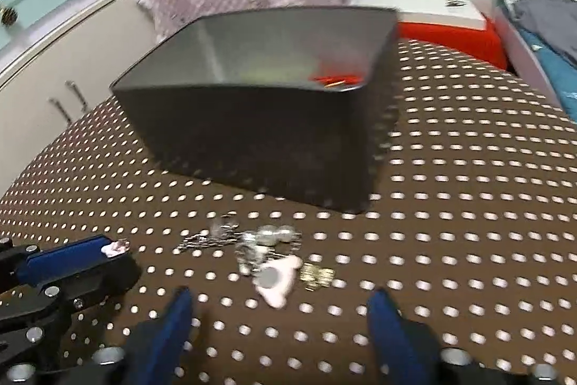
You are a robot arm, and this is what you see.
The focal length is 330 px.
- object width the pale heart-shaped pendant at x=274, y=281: 1.6 cm
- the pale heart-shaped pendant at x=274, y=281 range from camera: 13.6 cm
